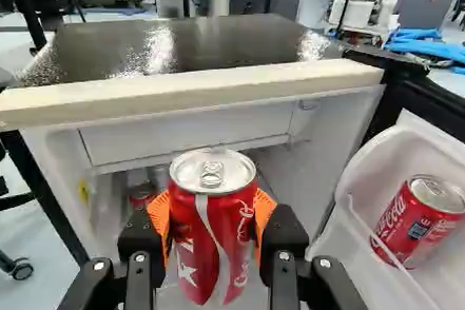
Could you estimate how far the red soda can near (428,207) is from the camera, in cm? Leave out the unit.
22.5
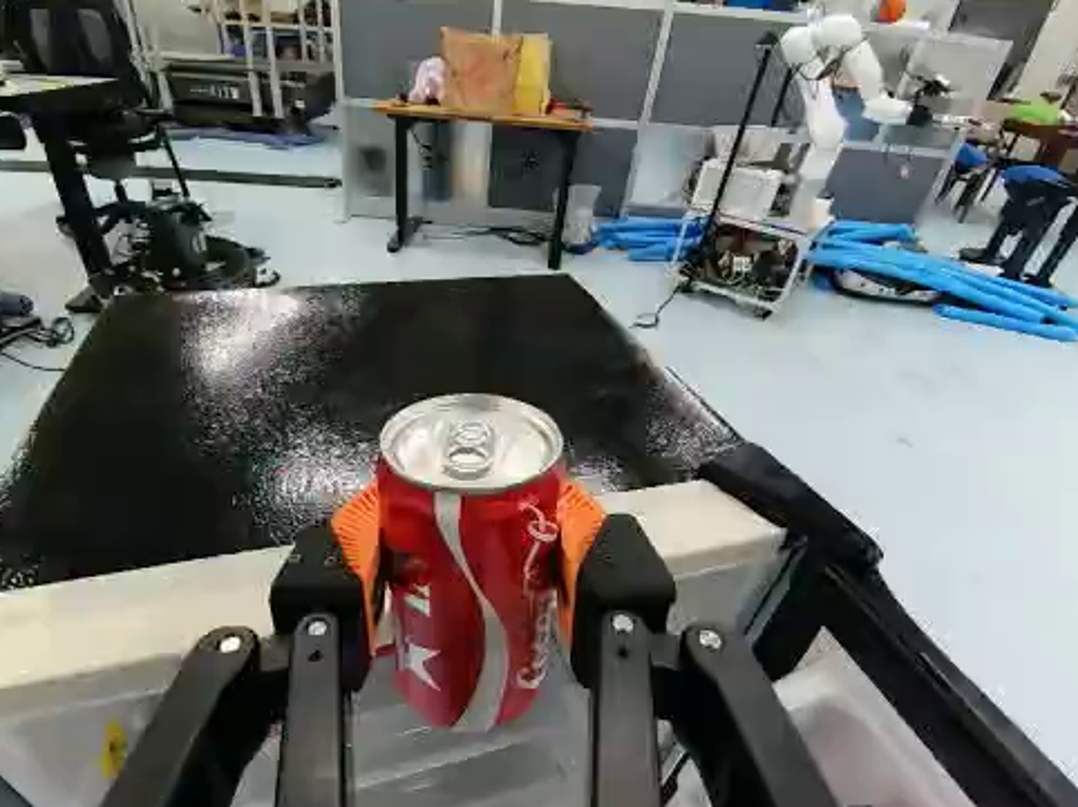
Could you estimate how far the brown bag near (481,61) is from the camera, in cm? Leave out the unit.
218.5
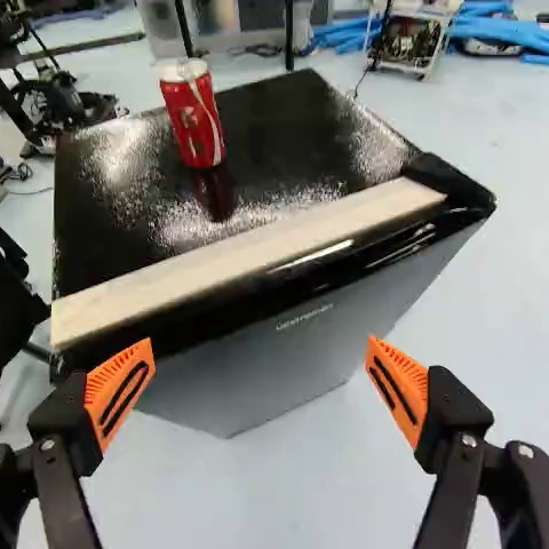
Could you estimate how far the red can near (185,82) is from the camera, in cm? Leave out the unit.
28.3
